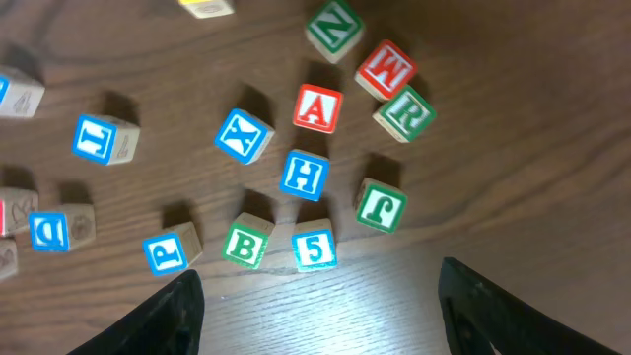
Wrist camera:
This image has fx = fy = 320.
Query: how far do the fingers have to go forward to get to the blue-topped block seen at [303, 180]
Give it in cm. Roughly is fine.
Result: 14 cm
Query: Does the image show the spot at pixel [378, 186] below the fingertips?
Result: no
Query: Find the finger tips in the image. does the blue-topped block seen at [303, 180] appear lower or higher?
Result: higher
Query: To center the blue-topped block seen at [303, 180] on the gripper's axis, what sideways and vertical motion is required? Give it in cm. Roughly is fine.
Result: 1 cm to the left; 3 cm down
